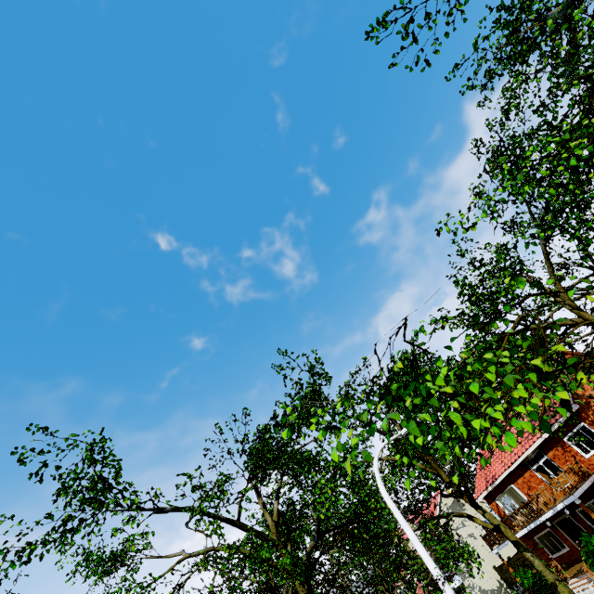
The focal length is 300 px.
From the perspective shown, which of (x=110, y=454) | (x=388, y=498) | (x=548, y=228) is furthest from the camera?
(x=110, y=454)

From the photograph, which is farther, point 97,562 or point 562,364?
point 97,562

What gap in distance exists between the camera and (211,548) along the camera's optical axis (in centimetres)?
1388

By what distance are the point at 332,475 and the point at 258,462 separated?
5.31 m

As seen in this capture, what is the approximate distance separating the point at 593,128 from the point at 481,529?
4065 cm

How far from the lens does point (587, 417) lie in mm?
18484

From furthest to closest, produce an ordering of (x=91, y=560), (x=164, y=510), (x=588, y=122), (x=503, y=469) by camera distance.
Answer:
(x=503, y=469) > (x=91, y=560) > (x=164, y=510) > (x=588, y=122)

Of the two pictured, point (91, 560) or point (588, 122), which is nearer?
point (588, 122)

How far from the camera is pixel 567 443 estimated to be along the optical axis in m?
19.7

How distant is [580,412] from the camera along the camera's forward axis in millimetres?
18766

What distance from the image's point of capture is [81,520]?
9586 mm

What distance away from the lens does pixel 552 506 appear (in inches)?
771

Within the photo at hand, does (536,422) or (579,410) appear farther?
(536,422)

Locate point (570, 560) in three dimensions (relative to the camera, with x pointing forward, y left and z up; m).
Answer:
(20.92, -19.25, -18.54)

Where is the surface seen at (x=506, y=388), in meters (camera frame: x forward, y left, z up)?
(3.00, -2.12, -0.92)

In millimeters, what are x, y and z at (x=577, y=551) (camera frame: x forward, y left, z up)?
(20406, -19290, -17505)

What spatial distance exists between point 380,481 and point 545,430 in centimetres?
825

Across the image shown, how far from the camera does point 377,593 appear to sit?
8.47m

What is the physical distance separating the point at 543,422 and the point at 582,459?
25411mm

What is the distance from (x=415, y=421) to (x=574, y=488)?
85.8 ft

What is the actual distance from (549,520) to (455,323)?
20.2 meters

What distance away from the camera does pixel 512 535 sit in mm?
14945

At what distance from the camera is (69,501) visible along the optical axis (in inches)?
354
